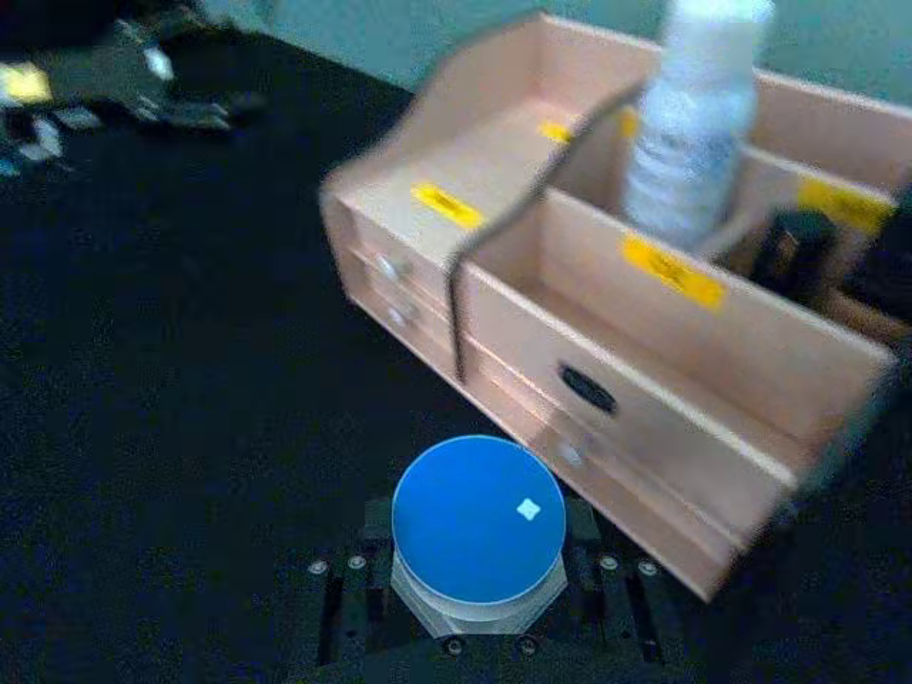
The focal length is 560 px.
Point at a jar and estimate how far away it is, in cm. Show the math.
Location: (478, 515)
Endpoints: (391, 537), (565, 537)
Span in pixels = 565 - 391 = 174 px
True span ≈ 4.5 cm
Depth = focal length × true span / span in pixels = 560 × 4.5 / 174 = 14.5 cm
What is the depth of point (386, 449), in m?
0.305
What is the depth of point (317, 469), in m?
0.299
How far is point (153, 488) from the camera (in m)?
0.298
